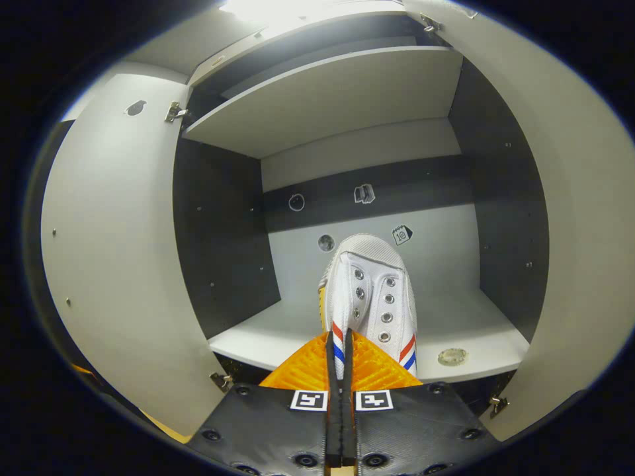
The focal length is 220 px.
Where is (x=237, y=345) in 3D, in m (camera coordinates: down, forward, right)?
(0.190, 0.277, -0.131)

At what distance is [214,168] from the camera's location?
0.394 meters

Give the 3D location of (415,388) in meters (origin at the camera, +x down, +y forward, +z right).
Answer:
(0.070, 0.058, 0.038)

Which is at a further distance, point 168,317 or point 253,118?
point 253,118

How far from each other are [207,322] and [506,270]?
496mm

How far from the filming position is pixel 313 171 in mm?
480

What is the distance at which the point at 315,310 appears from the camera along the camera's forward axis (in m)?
0.418

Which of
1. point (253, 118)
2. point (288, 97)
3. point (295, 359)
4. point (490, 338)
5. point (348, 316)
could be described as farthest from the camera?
point (253, 118)

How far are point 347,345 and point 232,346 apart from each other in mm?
252

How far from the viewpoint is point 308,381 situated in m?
0.079

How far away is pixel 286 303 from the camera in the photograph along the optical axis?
0.496m

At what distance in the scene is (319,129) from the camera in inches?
16.17

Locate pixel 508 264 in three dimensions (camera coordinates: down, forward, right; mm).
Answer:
(41, 202, 266)

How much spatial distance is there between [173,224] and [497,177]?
50.7cm

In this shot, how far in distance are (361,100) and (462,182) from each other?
0.274 metres

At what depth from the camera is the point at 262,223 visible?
0.521 meters

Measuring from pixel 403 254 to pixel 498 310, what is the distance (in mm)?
235

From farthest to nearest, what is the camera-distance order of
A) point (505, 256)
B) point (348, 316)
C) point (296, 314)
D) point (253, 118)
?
1. point (296, 314)
2. point (253, 118)
3. point (505, 256)
4. point (348, 316)

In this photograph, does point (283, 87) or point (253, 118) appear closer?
point (283, 87)

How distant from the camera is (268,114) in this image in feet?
1.051

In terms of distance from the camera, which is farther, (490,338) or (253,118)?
(253,118)

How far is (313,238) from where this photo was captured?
1.601ft

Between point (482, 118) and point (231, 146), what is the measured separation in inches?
19.54
